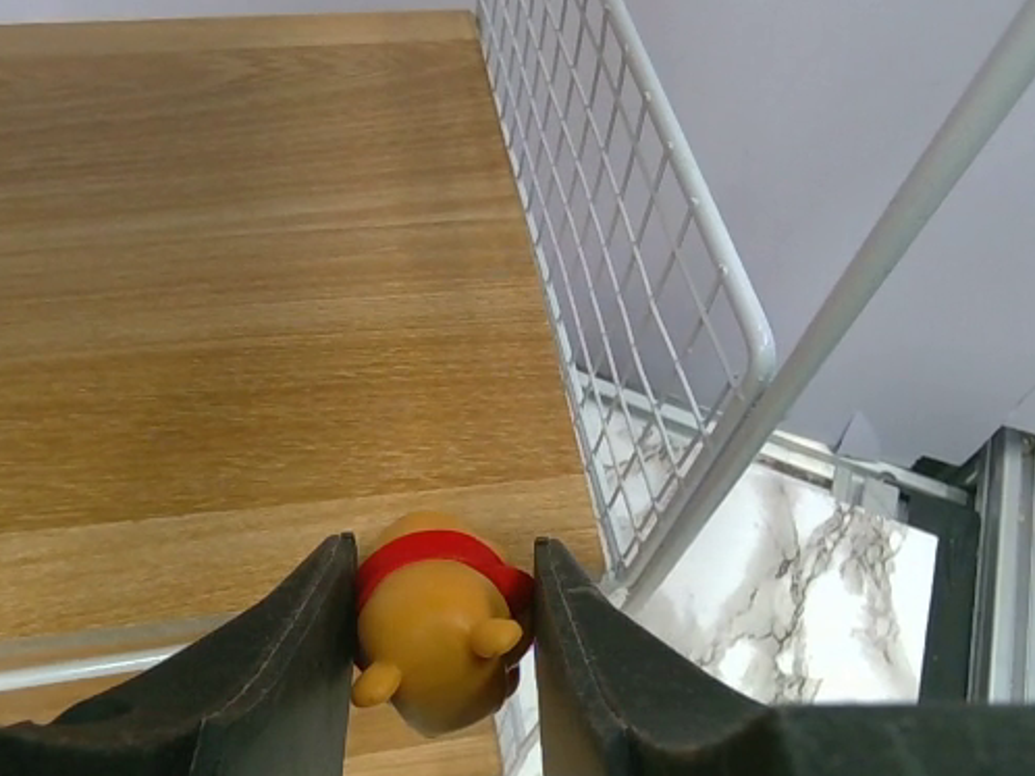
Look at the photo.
check: width of the tiny orange bear near (441,600) < 50 mm? Write 1 for yes and 0 for no. 1
